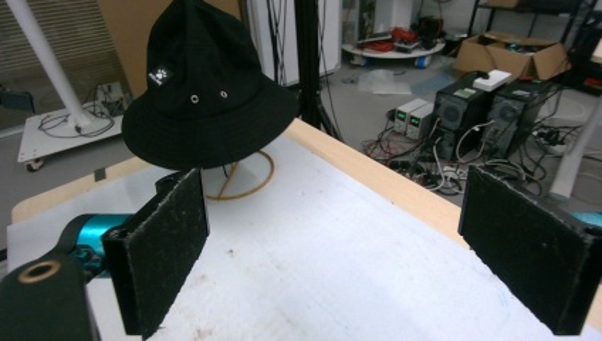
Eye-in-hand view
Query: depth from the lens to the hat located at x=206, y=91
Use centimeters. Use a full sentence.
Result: Measured from the camera, the hat located at x=206, y=91 is 38.1 cm away.
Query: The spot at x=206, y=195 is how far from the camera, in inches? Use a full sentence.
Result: From where the picture was taken, the spot at x=206, y=195 is about 21.2 in away.
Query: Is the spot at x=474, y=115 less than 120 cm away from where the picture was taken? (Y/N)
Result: N.
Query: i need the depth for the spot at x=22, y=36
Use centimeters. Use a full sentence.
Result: In camera coordinates, the spot at x=22, y=36 has a depth of 199.9 cm.
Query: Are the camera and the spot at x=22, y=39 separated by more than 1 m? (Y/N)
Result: Y.
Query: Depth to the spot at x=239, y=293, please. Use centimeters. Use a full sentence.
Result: The z-distance from the camera to the spot at x=239, y=293 is 38.7 cm.
